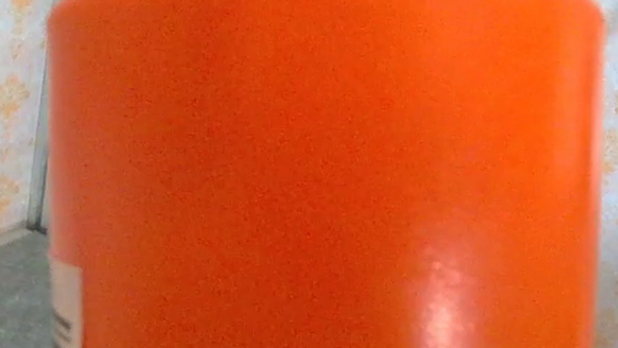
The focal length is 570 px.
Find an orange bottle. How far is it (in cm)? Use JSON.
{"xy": [327, 39], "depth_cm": 4.4}
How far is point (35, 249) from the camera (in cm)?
66.7
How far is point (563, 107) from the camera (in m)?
0.050
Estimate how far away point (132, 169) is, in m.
0.048
